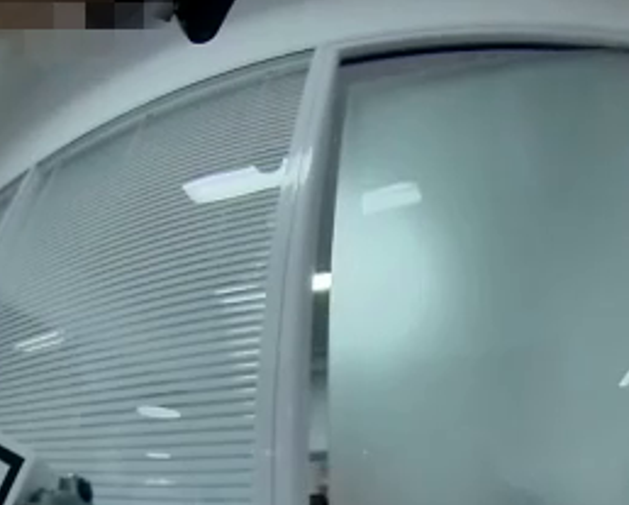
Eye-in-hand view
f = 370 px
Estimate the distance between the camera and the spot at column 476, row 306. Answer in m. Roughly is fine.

0.57 meters

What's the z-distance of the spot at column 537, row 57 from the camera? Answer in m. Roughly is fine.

1.02 meters

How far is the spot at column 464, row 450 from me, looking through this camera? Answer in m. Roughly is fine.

0.44 meters

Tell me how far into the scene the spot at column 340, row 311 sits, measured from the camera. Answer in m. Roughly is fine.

0.65 meters

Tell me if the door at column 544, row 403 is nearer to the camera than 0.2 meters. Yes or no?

No

